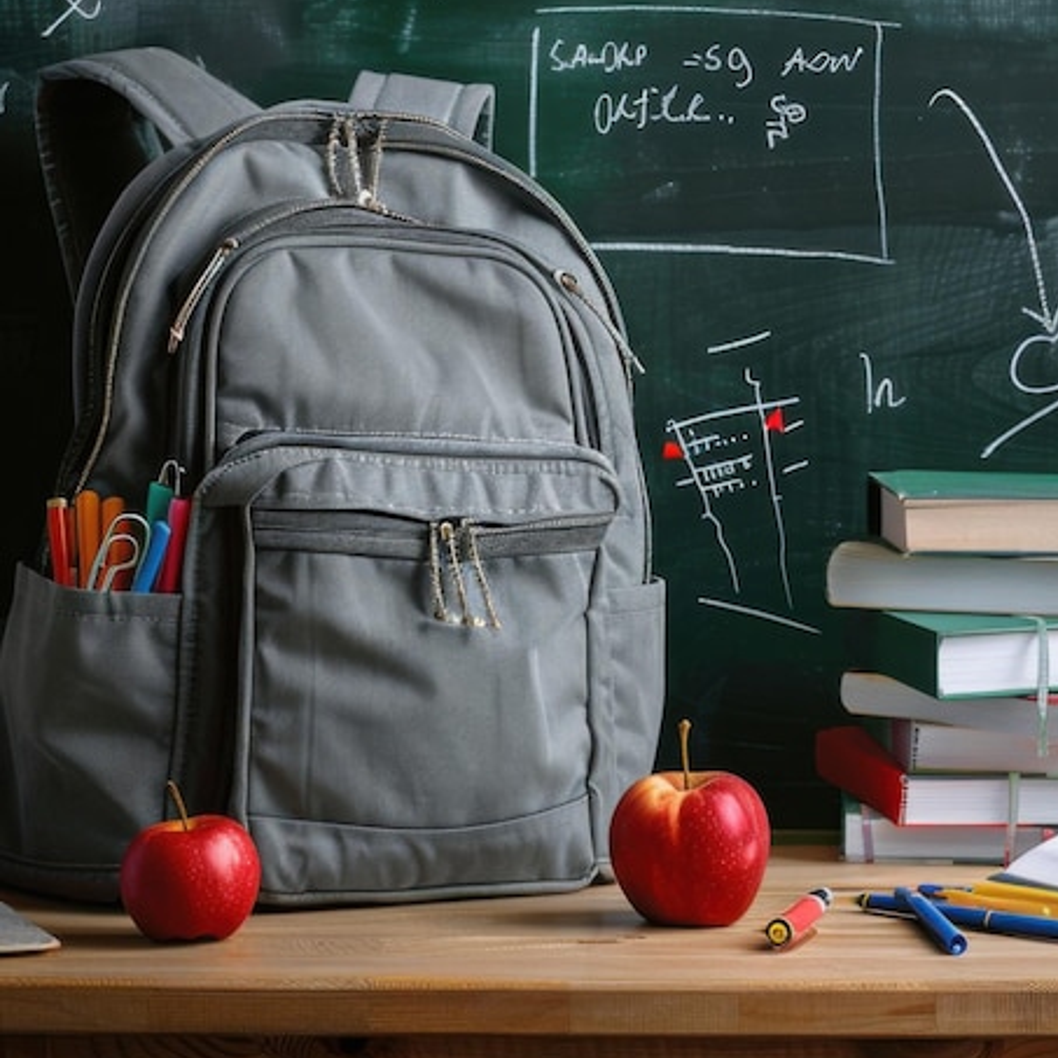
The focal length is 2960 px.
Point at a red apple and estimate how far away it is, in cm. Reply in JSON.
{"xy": [690, 844], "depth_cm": 134.5}
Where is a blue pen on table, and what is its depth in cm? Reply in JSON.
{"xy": [993, 921], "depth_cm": 134.9}
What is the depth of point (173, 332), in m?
1.395
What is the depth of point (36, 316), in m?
1.588
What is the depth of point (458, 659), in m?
1.391
